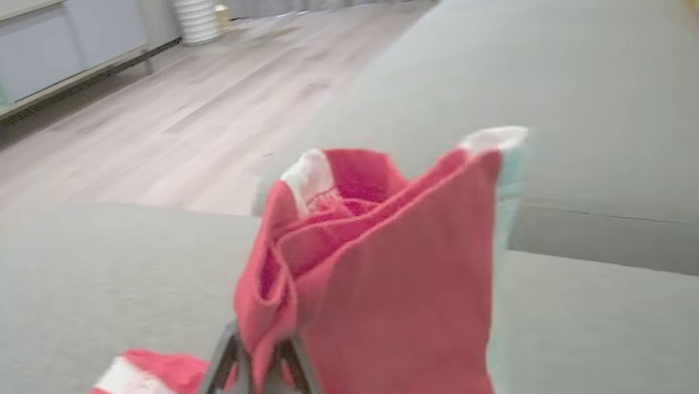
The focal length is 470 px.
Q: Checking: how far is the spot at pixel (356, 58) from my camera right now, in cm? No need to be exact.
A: The depth is 249 centimetres.
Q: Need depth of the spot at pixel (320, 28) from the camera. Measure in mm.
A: I'd say 3314 millimetres.
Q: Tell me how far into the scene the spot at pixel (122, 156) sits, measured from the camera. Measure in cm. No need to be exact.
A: It's roughly 172 centimetres from the lens.
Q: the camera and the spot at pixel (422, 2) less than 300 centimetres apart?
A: no
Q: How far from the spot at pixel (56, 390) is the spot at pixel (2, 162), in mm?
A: Approximately 2068 millimetres.
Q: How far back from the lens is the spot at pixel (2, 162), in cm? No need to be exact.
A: The camera is 184 centimetres from the spot at pixel (2, 162).
